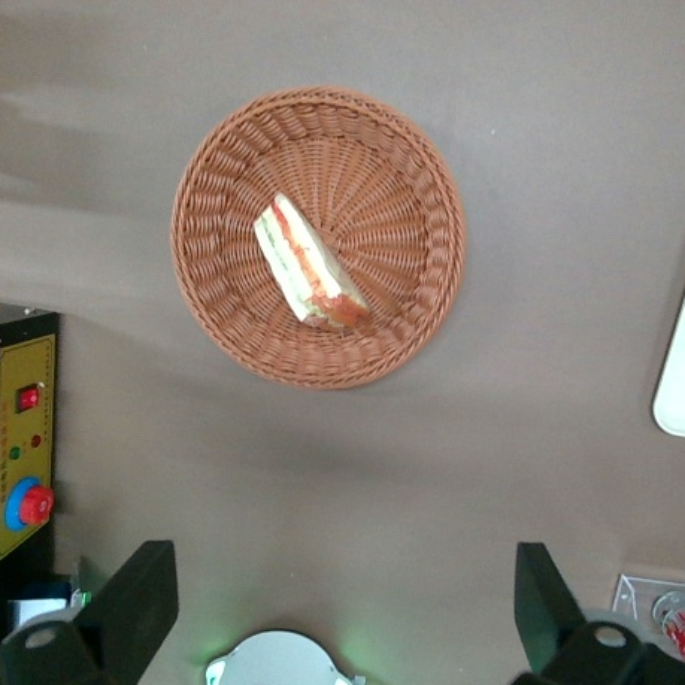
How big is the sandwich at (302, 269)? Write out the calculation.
True size ~ 14.4 cm
Opposite edges: (262, 211), (343, 327)
Apparent size = sqrt((343 - 262)**2 + (327 - 211)**2) = 141 px
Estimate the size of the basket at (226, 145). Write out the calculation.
True size ~ 29.2 cm
Opposite edges: (317, 87), (317, 388)
Apparent size = 388 - 87 = 301 px
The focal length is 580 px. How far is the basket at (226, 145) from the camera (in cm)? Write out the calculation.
Depth = focal length * true size / apparent size = 580 * 29.2 / 301 = 56.3 cm
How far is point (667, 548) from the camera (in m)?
0.697
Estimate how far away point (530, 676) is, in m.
0.087
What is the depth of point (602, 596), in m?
0.712
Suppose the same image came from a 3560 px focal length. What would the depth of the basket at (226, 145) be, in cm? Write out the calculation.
Depth = focal length * true size / apparent size = 3560 * 29.2 / 301 = 345.4 cm
